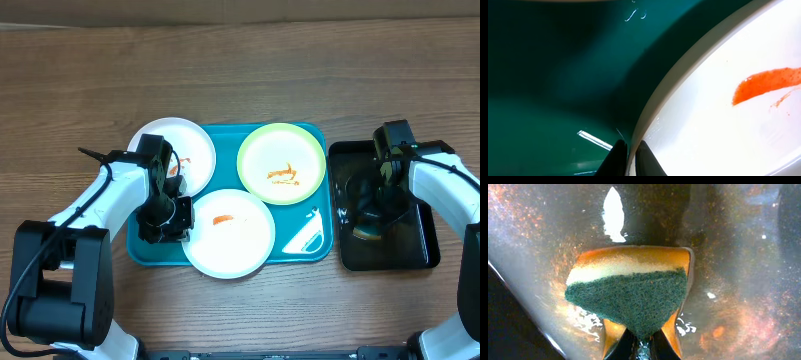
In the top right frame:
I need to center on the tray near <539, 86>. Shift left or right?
left
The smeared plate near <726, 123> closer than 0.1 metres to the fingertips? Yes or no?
Yes
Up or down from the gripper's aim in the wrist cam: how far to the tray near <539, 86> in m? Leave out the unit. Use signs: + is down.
-0.038
